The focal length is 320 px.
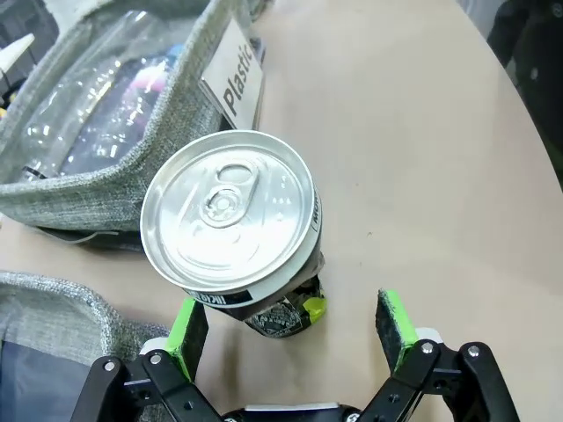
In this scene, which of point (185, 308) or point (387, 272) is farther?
point (387, 272)

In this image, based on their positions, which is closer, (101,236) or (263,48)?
(101,236)

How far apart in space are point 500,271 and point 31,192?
12.94 inches

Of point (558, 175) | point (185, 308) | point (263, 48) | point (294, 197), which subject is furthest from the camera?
point (263, 48)

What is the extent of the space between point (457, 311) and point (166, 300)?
7.92 inches

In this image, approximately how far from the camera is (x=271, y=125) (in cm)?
28.3

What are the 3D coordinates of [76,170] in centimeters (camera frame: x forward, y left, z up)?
(21.2, 16.2, 3.7)

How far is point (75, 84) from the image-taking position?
9.55 inches

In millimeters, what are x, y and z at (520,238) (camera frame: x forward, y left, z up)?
(202, -187, -17)

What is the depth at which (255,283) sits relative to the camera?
0.081 m

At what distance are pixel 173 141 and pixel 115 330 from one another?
107 mm

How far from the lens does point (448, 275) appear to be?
19.8cm

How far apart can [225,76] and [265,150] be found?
0.162 meters

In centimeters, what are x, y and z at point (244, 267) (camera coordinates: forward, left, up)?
(8.3, 1.0, -1.3)

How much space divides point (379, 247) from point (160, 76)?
0.755 ft

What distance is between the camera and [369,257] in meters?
0.212

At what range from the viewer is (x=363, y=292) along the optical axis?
0.658 ft

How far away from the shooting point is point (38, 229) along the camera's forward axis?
0.256 meters

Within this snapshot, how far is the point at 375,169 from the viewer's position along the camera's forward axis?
247mm

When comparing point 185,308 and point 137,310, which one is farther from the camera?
point 137,310

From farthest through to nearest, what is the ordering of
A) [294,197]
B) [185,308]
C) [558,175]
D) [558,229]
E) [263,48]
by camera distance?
[263,48]
[558,175]
[558,229]
[185,308]
[294,197]

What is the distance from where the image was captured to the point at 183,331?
114 millimetres

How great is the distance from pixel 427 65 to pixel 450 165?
149mm
